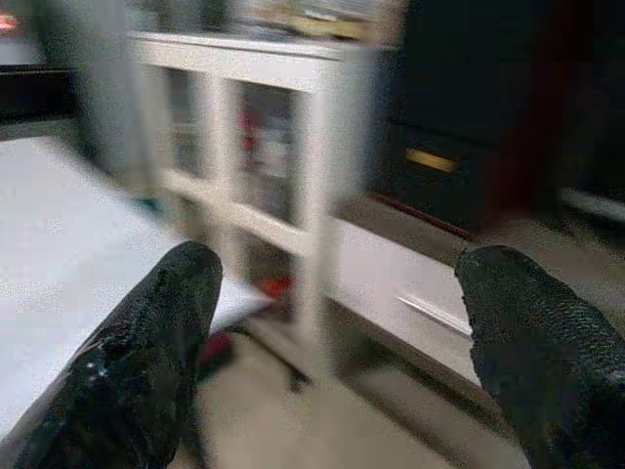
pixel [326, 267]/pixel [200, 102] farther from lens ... Pixel [200, 102]
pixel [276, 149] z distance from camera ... 90.9 centimetres
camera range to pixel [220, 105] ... 94.2 centimetres
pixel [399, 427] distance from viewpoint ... 99.0 centimetres
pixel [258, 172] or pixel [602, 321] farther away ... Pixel [258, 172]
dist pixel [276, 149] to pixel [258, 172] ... 11.4 centimetres
